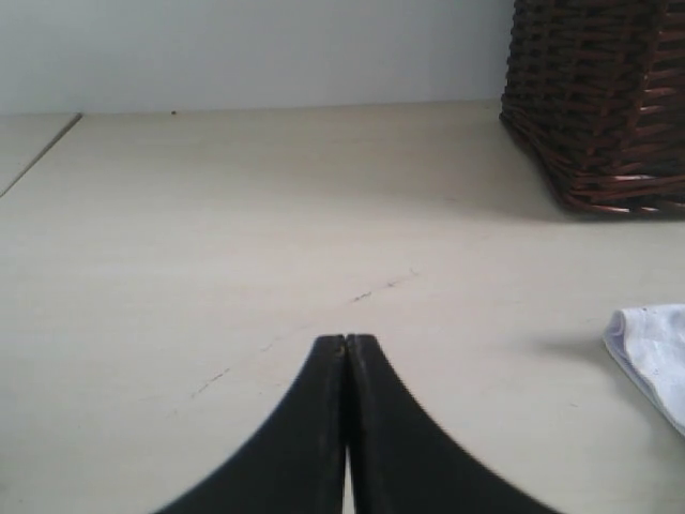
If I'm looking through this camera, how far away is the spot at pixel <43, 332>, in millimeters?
354mm
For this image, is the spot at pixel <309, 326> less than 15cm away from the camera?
nope
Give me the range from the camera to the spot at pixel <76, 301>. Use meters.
0.38m
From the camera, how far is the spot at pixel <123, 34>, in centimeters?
64cm
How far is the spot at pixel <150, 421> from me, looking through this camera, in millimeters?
290mm
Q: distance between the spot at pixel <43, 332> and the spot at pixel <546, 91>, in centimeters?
45cm
